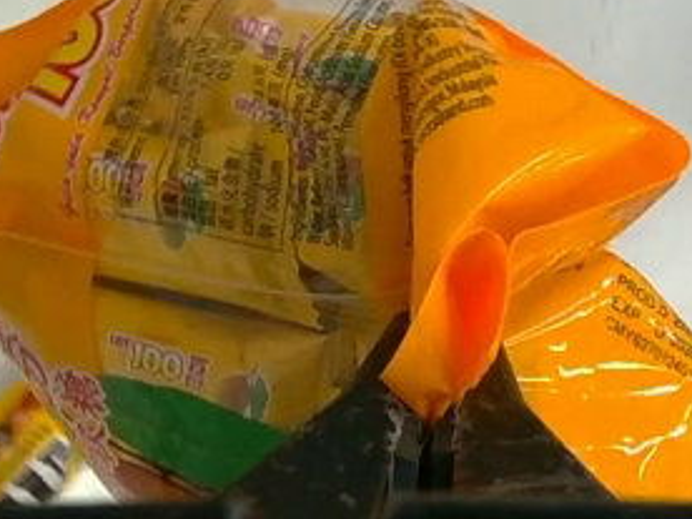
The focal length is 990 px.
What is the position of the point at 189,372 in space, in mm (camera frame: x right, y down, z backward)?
(-24, 18, -161)

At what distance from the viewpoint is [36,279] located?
0.177m

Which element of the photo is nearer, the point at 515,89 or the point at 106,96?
the point at 515,89

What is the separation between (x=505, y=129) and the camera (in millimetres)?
129

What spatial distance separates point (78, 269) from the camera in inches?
6.76

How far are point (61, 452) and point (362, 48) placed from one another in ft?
0.910

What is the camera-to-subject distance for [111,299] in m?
0.169

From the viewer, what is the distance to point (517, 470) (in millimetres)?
87

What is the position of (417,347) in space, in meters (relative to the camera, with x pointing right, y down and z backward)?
(0.009, 0.010, -0.116)

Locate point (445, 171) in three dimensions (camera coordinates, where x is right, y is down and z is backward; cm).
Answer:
(1.3, -1.1, -12.5)

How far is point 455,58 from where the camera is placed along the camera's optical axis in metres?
0.138

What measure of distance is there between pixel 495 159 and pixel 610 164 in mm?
19

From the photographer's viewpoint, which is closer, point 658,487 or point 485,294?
point 485,294

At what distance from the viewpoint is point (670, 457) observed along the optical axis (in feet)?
0.508

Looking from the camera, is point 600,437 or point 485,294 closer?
point 485,294

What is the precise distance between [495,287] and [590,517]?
0.087 metres

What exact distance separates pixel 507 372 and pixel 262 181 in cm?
5.3

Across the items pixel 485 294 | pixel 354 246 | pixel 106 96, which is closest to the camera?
pixel 485 294

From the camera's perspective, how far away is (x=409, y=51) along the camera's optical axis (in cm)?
14.3

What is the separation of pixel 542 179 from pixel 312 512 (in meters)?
0.065

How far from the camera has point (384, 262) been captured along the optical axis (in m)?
0.139

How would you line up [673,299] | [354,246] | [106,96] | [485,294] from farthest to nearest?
[673,299] > [106,96] > [354,246] > [485,294]
